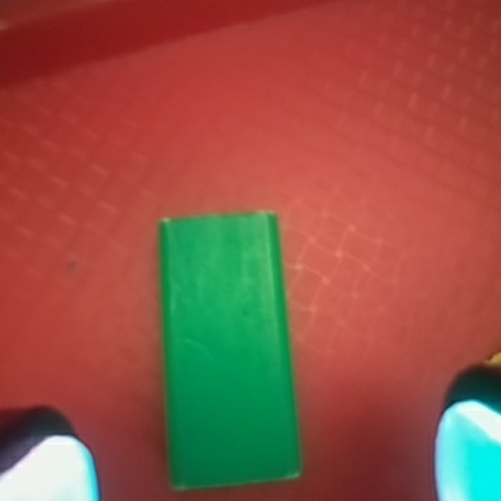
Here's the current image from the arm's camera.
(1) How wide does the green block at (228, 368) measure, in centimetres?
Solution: 3.1 centimetres
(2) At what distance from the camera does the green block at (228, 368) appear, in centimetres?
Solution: 11.6 centimetres
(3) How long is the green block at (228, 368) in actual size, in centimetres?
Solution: 6.7 centimetres
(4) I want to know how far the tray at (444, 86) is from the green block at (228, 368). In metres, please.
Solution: 0.110 metres
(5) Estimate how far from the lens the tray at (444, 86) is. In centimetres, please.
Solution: 14.8 centimetres
